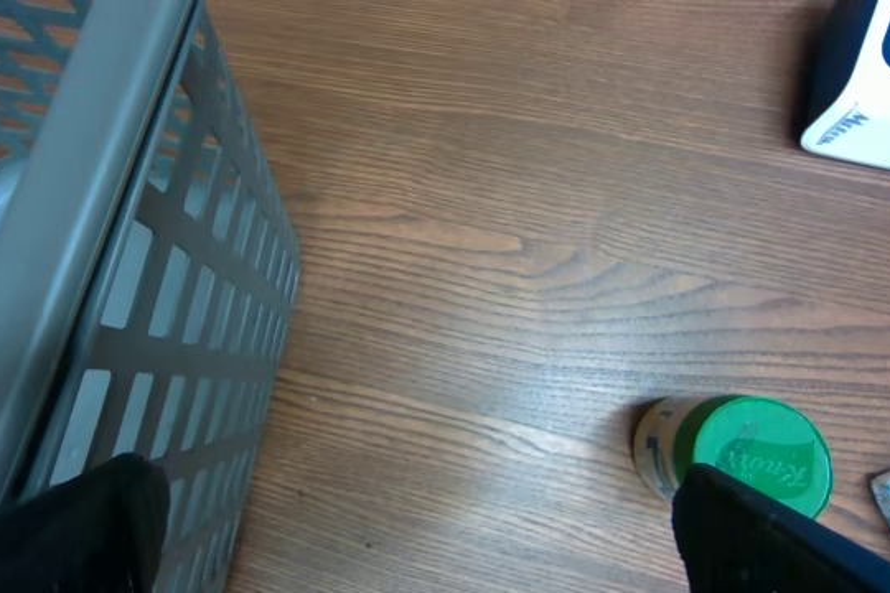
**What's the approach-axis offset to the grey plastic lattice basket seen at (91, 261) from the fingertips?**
0.7 cm

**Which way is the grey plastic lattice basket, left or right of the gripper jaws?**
left

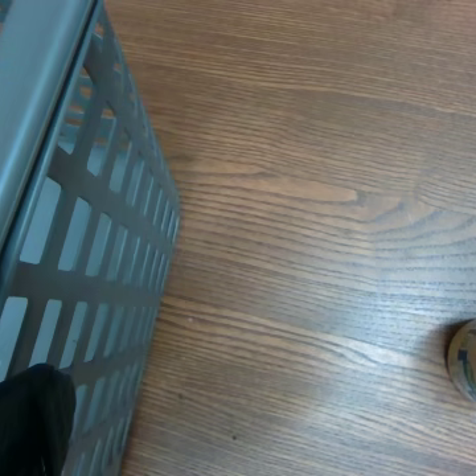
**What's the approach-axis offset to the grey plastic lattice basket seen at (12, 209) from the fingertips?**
0.7 cm

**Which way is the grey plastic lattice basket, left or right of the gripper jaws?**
left

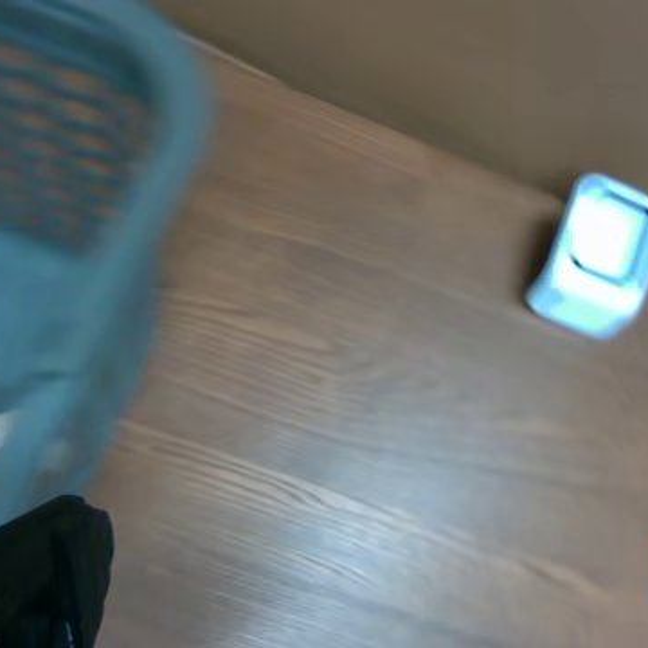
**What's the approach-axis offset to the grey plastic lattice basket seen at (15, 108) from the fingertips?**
27.3 cm

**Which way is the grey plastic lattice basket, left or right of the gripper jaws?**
left

